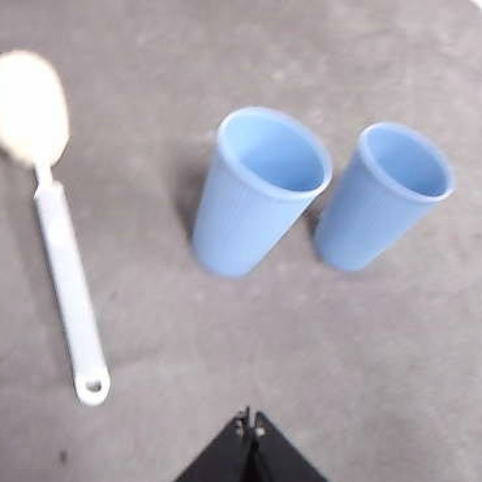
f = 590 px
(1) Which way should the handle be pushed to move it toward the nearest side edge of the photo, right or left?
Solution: left
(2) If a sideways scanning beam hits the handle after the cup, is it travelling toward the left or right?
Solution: left
